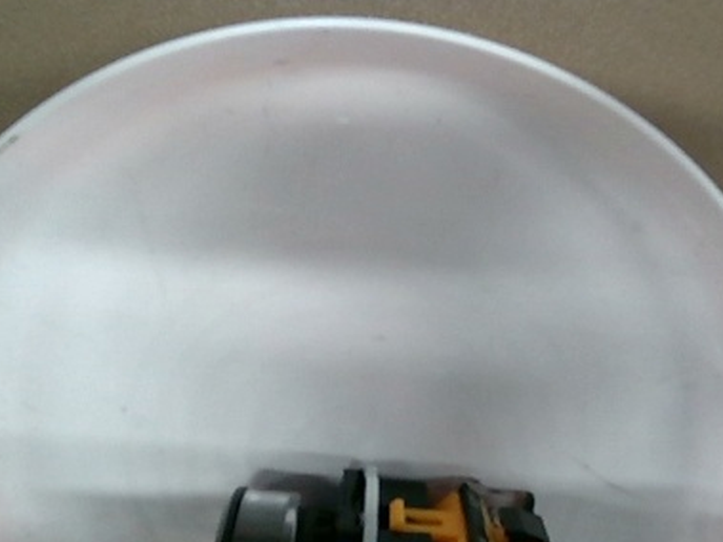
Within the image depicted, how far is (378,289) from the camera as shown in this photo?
15.1 cm

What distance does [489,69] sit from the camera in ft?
0.407

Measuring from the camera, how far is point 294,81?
0.445ft

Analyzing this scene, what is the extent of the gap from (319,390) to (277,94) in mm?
61

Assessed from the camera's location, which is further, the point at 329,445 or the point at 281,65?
the point at 329,445

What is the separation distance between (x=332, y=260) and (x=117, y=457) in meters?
0.066

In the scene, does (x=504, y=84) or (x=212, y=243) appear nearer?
(x=504, y=84)

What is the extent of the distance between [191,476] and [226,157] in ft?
0.235

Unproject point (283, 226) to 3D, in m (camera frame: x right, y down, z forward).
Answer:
(-0.015, -0.009, 0.148)

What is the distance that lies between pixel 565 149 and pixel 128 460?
11.4cm

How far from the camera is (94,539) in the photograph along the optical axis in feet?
0.562

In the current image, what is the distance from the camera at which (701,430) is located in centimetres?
15.1

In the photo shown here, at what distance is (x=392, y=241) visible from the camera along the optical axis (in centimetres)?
14.8

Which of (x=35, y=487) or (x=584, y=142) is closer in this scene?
(x=584, y=142)

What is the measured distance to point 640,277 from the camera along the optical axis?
144 millimetres

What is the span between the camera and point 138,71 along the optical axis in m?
0.125

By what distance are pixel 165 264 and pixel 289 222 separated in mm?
27

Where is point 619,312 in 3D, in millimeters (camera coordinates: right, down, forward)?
(53, 8, 147)

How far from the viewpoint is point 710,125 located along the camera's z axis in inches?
5.45

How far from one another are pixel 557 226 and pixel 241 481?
0.292ft

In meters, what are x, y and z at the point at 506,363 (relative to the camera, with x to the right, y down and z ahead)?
(0.031, 0.020, 0.153)
